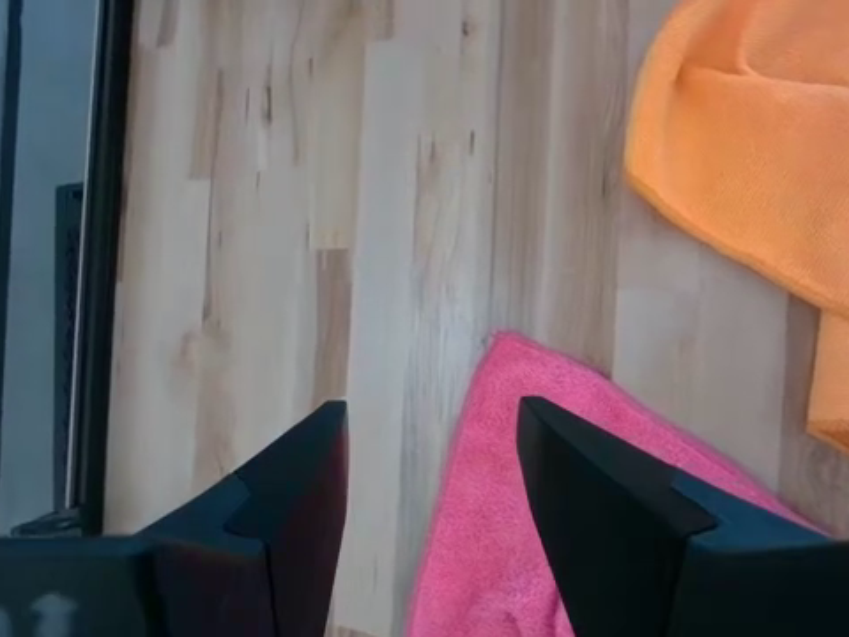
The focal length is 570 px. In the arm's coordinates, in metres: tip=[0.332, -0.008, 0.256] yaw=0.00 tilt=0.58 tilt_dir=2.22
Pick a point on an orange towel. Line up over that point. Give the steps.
Orange towel: pixel (782, 138)
Spot straight below the gripper: (552, 394)
Offset right in the image ≈ 0.124 m
Offset up in the image ≈ 0.135 m
Image right, in the arm's axes = (cos(yaw), sin(yaw)) = (cos(0.00), sin(0.00)) = (1.000, 0.000)
Image up, in the arm's axes = (-sin(yaw), cos(yaw)) = (0.000, 1.000)
Move = offset right * image right + offset up * image up = 0.124 * (1.000, 0.000) + 0.135 * (0.000, 1.000) = (0.124, 0.135) m
Target = tip + move = (0.332, -0.008) + (0.124, 0.135) = (0.456, 0.127) m
Distance to move = sqrt(0.124^2 + 0.135^2) = 0.183 m
Lined up to begin with (within 0.02 m)? 0.183 >= 0.02, so no
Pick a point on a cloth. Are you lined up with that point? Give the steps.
Cloth: pixel (487, 595)
Spot straight below the gripper: (552, 394)
Offset right in the image ≈ -0.042 m
Offset up in the image ≈ -0.124 m
Image right, in the arm's axes = (cos(yaw), sin(yaw)) = (cos(0.00), sin(0.00)) = (1.000, 0.000)
Image up, in the arm's axes = (-sin(yaw), cos(yaw)) = (0.000, 1.000)
Move = offset right * image right + offset up * image up = -0.042 * (1.000, 0.000) + (-0.124) * (0.000, 1.000) = (-0.042, -0.124) m
Target = tip + move = (0.332, -0.008) + (-0.042, -0.124) = (0.290, -0.132) m
Distance to move = sqrt((-0.042)^2 + (-0.124)^2) = 0.131 m
Lined up (within 0.02 m)? 0.131 >= 0.02, so no
